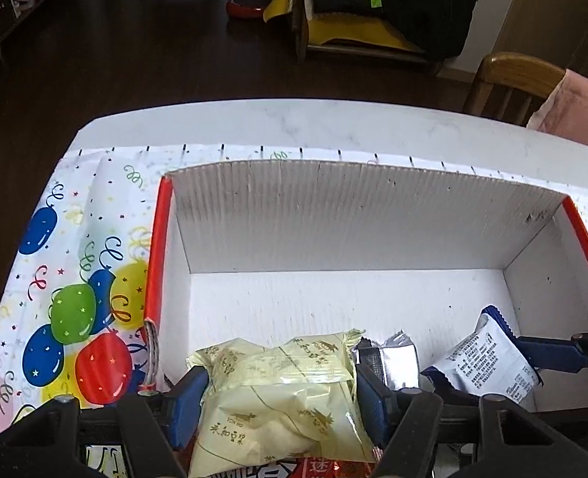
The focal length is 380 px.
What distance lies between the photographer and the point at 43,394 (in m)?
0.22

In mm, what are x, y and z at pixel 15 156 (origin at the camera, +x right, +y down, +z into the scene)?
(-1229, -408, 1350)

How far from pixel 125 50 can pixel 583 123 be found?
2.17 metres

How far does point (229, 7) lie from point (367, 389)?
8.355ft

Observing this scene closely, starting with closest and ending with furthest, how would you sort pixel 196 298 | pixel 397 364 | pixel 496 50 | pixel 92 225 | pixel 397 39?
pixel 397 364, pixel 196 298, pixel 92 225, pixel 397 39, pixel 496 50

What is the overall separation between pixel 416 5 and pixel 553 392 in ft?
5.81

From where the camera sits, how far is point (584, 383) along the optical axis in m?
0.20

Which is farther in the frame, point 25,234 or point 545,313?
point 25,234

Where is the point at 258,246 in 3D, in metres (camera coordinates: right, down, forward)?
(-0.025, 0.005, 0.264)

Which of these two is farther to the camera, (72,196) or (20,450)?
(72,196)

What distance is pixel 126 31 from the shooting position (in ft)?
6.66

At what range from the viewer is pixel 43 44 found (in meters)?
1.99

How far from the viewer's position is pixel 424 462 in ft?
0.21

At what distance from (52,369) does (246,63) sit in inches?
73.26

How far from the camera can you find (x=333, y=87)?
1.71 m

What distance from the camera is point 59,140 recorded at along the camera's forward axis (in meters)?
1.41

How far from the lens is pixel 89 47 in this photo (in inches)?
75.50
